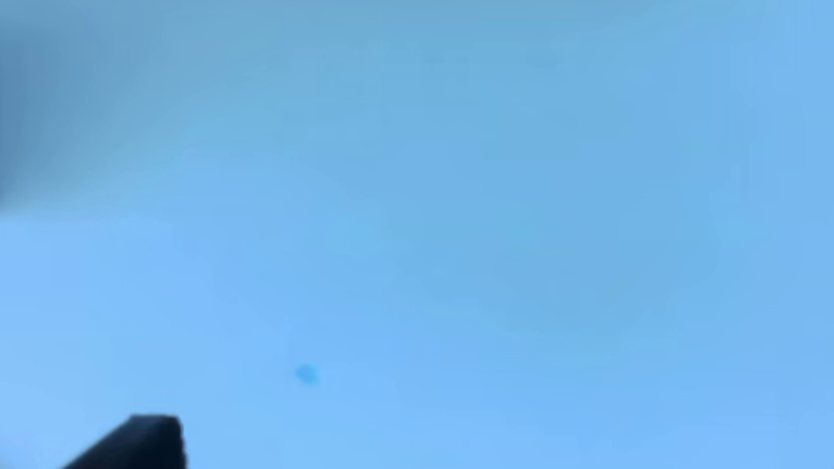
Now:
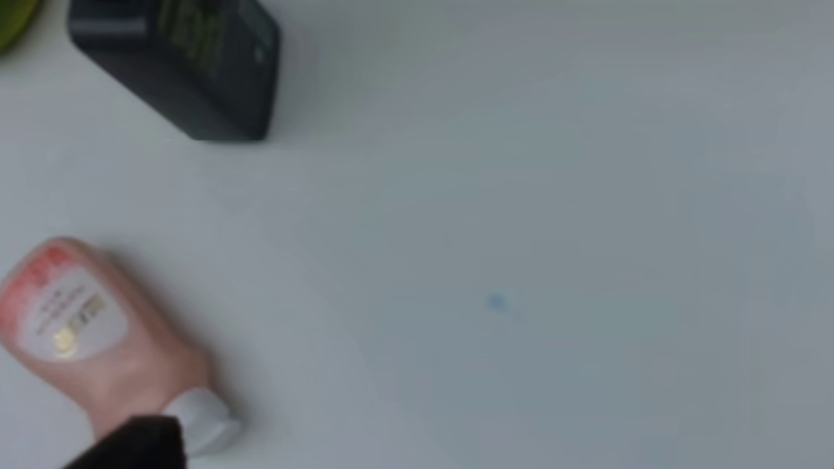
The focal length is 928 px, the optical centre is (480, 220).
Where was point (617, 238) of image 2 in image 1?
[465, 301]
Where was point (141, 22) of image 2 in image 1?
out of view
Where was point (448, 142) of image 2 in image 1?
[243, 196]
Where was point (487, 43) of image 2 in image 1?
[271, 54]
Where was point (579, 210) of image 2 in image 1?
[417, 270]
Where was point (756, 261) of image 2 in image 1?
[625, 314]
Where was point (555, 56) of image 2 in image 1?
[361, 65]
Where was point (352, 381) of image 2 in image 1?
out of view
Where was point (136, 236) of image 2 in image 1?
out of view
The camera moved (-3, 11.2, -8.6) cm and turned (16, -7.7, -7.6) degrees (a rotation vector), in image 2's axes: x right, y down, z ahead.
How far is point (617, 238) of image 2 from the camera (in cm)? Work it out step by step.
Same point in image 1: (465, 301)
Lens distortion: small
With the camera's turn undone = (465, 301) rotated by (-16, 7.7, 7.6) degrees = (564, 583)
Parallax in y = 583 − 238 = 345 px
Pixels from centre = 583 − 220 = 363 px
Depth = (focal length × move down − pixels from centre × move ahead) / parallax = (928 × 11.2 − 363 × (-8.6)) / 345 = (10393.6 − (-3121.8)) / 345 = 13515.4 / 345 = 39.2 cm
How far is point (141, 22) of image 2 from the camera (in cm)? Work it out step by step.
Same point in image 1: out of view, so can't triangulate
Depth ≈ 33.2 cm
